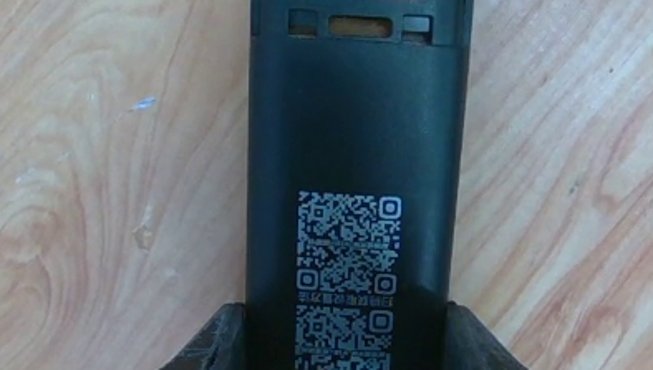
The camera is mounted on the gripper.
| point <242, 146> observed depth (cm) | 14.7 |
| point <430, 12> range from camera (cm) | 12.8 |
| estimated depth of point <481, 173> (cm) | 14.5 |
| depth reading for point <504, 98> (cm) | 14.2 |
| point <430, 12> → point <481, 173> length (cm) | 3.5 |
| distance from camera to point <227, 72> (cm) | 14.5 |
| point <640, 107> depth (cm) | 14.1 |
